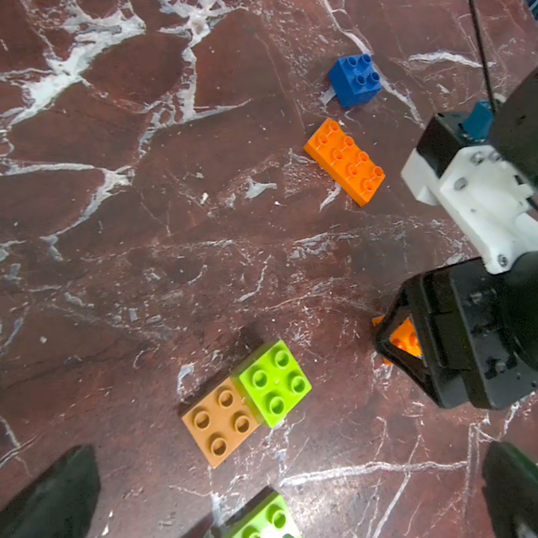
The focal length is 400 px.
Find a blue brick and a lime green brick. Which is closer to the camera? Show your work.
Blue brick: pixel (356, 81), depth ≈ 31.9 cm
Lime green brick: pixel (273, 380), depth ≈ 22.0 cm
Depths: 22.0 < 31.9
Closer: lime green brick
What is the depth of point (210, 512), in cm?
21.8
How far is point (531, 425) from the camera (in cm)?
32.6
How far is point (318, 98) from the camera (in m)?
0.33
